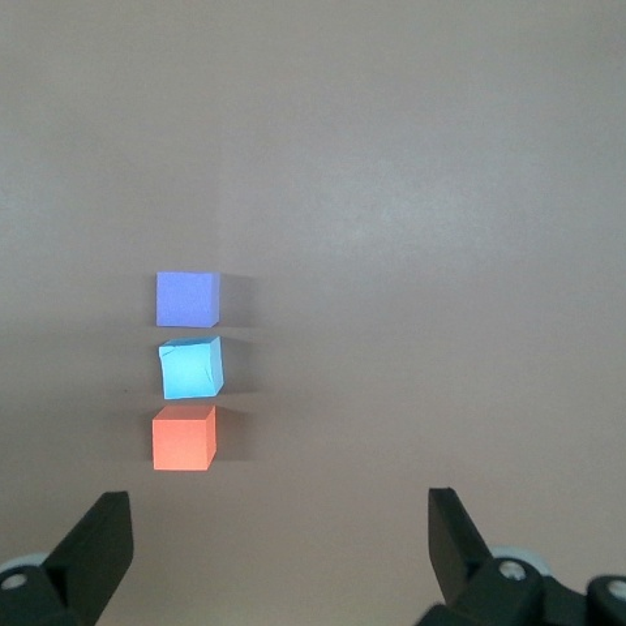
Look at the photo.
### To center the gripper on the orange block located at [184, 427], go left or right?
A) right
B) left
B

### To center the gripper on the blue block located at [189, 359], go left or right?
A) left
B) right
A

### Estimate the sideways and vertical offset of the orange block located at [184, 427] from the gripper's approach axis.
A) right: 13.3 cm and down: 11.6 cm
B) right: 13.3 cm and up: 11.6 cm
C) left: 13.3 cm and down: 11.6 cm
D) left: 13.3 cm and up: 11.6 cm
C

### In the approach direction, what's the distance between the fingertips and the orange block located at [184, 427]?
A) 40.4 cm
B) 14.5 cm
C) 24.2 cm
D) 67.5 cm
A

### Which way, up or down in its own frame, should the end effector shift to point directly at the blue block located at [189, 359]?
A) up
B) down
B

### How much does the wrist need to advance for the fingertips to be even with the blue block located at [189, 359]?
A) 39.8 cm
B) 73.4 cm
A

